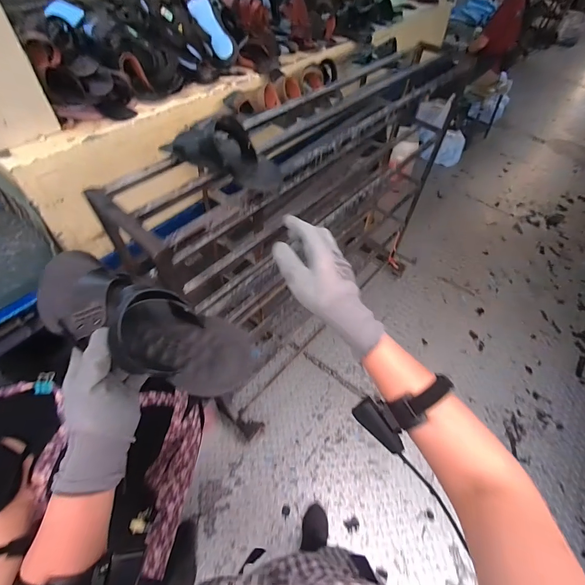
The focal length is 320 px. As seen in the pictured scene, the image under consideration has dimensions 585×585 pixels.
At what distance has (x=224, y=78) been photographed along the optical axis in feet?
3.74

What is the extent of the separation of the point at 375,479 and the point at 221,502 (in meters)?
0.65

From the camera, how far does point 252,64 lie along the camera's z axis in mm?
1221

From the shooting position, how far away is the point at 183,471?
3.042 ft

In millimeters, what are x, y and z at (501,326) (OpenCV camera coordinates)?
(1231, 200, 1886)

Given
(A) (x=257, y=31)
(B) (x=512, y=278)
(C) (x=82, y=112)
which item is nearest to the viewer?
(C) (x=82, y=112)

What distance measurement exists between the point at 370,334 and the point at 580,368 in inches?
80.70

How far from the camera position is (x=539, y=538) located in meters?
0.27

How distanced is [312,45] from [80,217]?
1.25 metres

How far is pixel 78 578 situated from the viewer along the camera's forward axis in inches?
12.35

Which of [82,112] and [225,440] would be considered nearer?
[82,112]

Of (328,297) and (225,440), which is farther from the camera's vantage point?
(225,440)

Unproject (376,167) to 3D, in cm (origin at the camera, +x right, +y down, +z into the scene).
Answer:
(39.7, -58.9, 150.9)

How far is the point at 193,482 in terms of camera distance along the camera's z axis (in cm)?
131.7

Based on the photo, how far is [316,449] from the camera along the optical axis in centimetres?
142.9

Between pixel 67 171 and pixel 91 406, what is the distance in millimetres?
768

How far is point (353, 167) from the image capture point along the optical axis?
1449 mm

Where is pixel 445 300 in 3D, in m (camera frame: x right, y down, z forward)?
(0.944, 0.051, 1.969)

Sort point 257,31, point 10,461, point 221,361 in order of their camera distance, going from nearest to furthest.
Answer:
point 221,361 < point 10,461 < point 257,31

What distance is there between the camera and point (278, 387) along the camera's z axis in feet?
5.15

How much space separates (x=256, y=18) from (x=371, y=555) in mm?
2063

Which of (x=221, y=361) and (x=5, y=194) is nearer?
(x=221, y=361)

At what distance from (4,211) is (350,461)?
1639 millimetres
